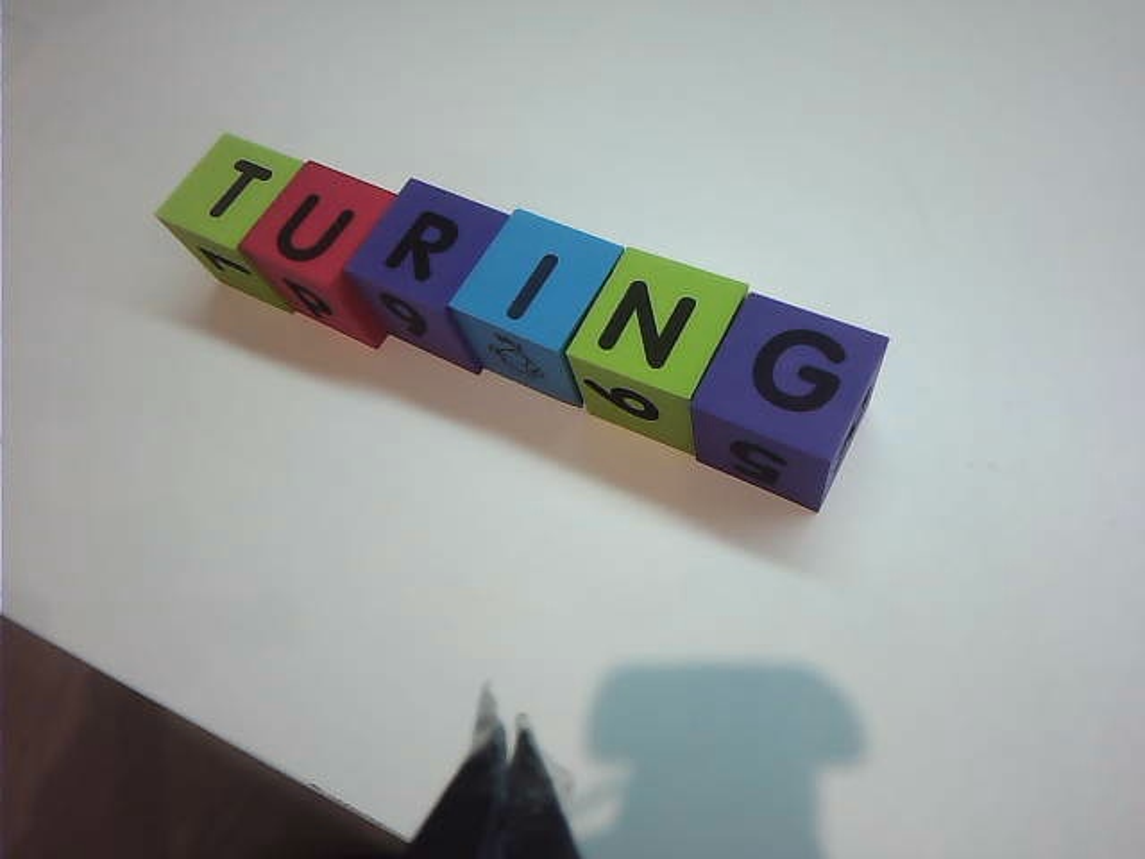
<question>If something is placed just left of the lime green block at (x=650, y=335) in the picture, is it on the side of the lime green block at (x=650, y=335) that faces the red block at (x=328, y=210)?
[A] yes
[B] no</question>
<answer>[A] yes</answer>
<question>Trimming a strip off just one side edge, which side, right or left, would you crop to cut out the lime green block at (x=650, y=335) but keep the red block at (x=328, y=210)?
[A] right
[B] left</question>
<answer>[A] right</answer>
